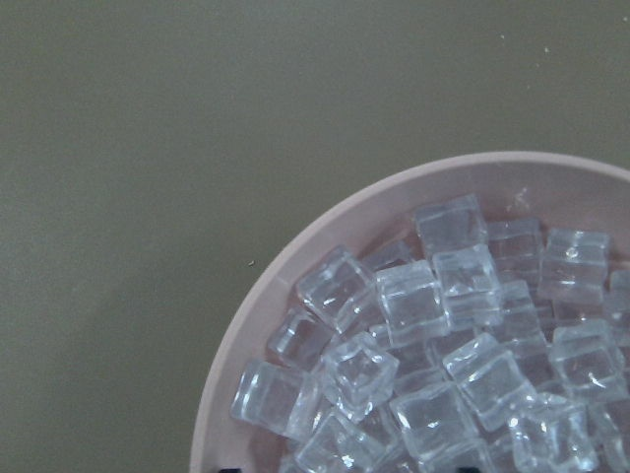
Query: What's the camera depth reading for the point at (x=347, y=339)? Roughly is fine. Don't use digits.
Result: Seven inches
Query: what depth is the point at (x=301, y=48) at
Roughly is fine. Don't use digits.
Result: Ten inches
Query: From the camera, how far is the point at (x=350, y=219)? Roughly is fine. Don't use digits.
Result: Six inches
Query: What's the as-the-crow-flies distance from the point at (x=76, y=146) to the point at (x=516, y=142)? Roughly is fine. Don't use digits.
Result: Ten inches
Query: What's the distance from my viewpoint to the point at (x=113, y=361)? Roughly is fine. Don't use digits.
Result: Ten inches
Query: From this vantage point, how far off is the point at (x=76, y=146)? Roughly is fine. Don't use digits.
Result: Ten inches
